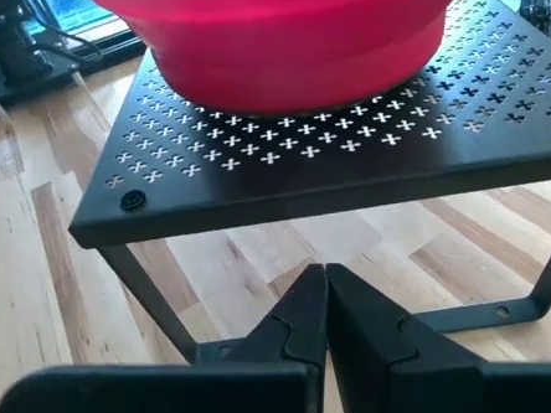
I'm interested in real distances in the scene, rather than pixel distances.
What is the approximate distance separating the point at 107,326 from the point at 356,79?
9.22 inches

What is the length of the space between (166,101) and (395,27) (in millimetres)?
120

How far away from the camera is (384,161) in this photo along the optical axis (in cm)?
14.7

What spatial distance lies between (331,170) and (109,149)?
0.335ft

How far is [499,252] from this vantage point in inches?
10.44

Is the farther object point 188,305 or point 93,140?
point 93,140

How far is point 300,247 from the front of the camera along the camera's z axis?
0.30 metres

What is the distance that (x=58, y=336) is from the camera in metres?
0.28

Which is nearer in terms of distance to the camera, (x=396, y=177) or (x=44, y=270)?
(x=396, y=177)

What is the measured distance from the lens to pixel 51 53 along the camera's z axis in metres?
0.60

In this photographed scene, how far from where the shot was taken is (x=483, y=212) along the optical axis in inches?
11.46

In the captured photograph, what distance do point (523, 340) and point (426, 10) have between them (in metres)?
0.19

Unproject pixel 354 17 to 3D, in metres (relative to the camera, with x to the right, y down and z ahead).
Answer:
(0.025, -0.059, 0.124)

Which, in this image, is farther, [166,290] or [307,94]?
[166,290]

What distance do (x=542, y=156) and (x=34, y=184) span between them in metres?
0.44

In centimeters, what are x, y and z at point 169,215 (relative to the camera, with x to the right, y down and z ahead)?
(-3.9, 0.3, 14.9)

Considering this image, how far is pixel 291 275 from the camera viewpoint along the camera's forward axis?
0.927 ft

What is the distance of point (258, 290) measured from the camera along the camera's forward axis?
278 mm

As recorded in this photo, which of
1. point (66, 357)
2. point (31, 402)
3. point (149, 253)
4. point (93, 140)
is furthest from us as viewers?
point (93, 140)

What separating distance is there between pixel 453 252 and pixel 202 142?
0.19m

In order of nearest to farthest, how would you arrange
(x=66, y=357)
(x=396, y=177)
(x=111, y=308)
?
(x=396, y=177) < (x=66, y=357) < (x=111, y=308)

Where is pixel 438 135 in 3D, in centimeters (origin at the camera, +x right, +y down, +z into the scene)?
(6.3, -2.7, 15.2)

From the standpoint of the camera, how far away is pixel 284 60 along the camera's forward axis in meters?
0.14
